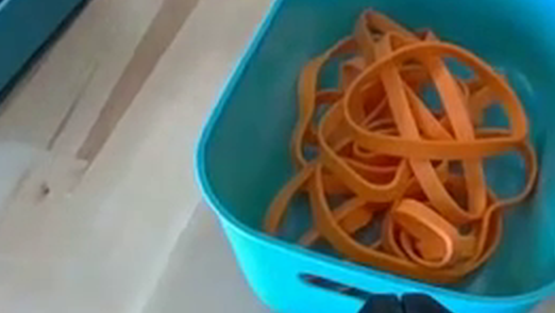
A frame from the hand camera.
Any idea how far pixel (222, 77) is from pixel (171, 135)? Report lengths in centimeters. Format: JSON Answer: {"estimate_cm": 3.5}
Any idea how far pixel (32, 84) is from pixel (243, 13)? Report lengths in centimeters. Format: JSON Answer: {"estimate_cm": 9.2}
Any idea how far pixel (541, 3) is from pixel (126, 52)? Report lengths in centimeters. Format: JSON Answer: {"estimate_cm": 16.6}
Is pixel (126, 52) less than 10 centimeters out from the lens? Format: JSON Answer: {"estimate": false}
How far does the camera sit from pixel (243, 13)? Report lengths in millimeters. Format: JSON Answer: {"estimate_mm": 310}
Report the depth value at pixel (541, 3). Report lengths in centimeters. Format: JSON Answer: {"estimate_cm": 25.4}
